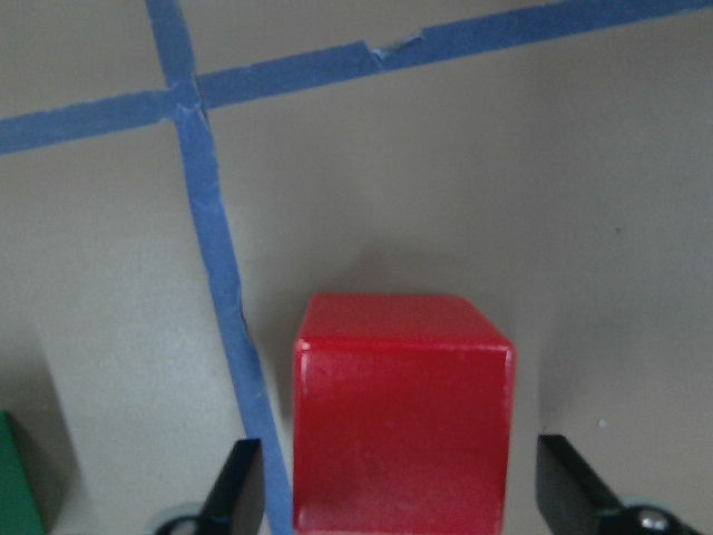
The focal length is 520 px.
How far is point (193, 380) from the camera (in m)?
0.164
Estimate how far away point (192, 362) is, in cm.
16.3
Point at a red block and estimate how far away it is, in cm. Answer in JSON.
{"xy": [404, 378], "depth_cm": 11.3}
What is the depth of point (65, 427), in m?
0.165
